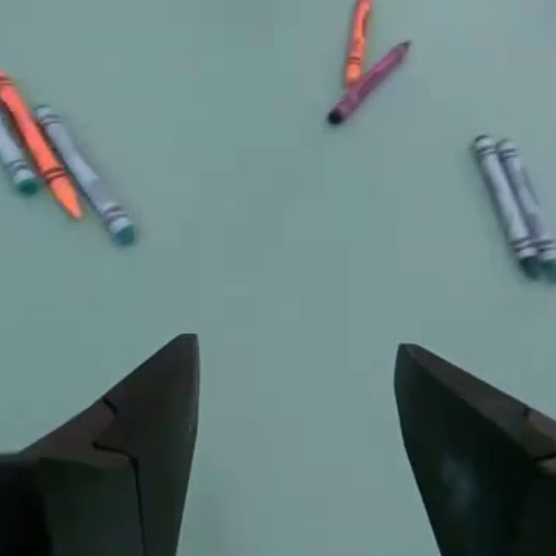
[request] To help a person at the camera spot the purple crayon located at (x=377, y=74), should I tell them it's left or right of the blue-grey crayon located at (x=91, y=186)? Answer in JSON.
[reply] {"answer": "right"}
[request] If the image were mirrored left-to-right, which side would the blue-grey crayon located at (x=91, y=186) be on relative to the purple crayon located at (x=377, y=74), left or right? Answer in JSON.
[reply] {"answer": "right"}
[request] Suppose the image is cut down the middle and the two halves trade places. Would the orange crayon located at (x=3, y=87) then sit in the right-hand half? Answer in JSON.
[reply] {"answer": "yes"}
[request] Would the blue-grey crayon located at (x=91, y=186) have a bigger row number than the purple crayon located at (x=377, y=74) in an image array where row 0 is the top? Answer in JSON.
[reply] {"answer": "yes"}
